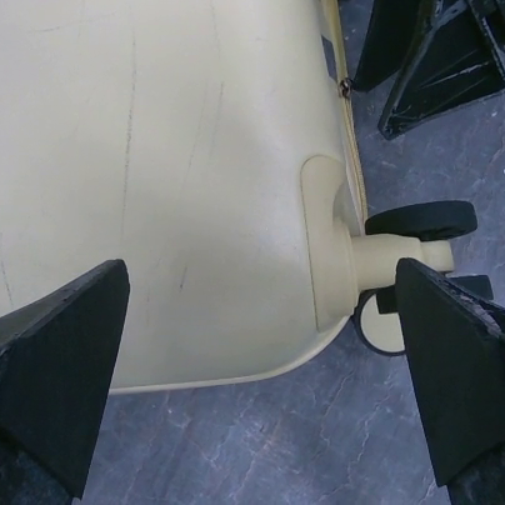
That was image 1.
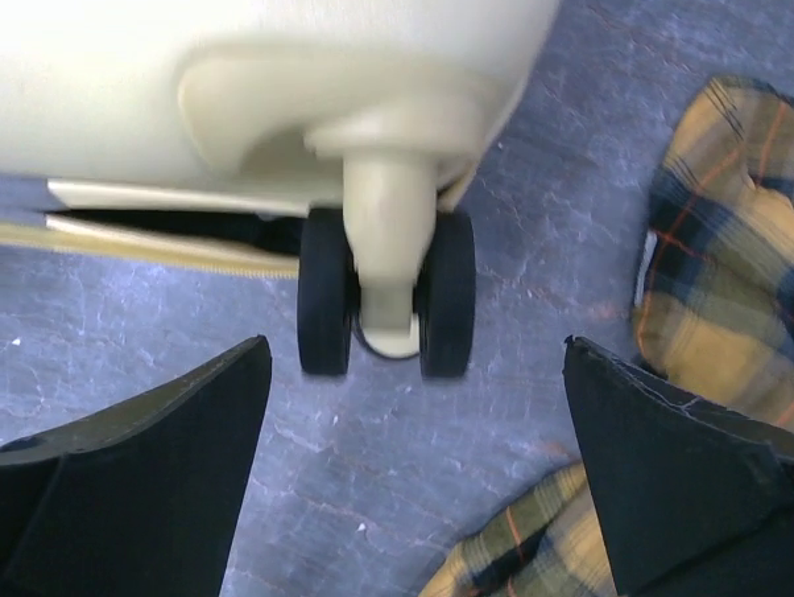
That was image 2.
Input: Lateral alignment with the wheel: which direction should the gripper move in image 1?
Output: right
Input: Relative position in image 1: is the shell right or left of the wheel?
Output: left
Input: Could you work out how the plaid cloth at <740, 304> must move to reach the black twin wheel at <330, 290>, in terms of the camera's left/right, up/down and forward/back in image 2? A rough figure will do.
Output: left by 0.21 m, up by 0.01 m, back by 0.15 m
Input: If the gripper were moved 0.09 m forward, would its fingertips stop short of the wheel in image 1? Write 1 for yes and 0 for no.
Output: 0
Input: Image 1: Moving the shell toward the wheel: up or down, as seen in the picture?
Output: down
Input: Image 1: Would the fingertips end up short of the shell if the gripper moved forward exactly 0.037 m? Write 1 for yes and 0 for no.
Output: 1
